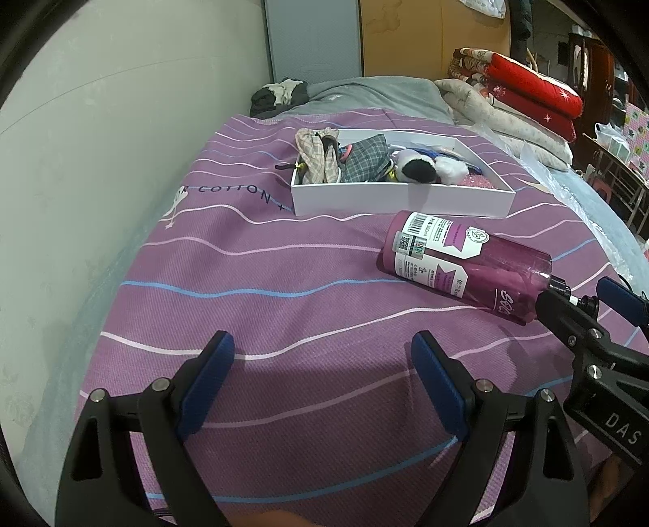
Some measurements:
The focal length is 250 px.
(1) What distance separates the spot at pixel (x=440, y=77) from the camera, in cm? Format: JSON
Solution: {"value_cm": 83.0}
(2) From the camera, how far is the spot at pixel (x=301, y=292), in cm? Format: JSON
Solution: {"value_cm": 17.3}
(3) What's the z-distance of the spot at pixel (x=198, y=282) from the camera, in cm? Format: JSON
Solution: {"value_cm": 15.9}
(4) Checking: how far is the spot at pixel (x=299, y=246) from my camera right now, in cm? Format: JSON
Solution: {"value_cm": 20.4}
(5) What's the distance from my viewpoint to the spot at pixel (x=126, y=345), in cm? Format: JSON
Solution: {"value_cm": 11.8}
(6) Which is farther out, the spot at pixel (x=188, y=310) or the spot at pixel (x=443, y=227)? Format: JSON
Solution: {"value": "spot at pixel (x=443, y=227)"}
